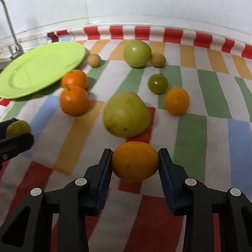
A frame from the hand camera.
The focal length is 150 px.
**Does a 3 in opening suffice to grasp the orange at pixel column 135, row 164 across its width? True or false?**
True.

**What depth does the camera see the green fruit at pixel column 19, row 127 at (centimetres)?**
Estimated at 11.8 cm.

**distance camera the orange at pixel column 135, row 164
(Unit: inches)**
Somewhere near 3.9 in.

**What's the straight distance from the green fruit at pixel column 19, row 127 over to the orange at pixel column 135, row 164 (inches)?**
4.6 in

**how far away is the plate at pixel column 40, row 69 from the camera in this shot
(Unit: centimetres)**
Maybe 27.7 cm.

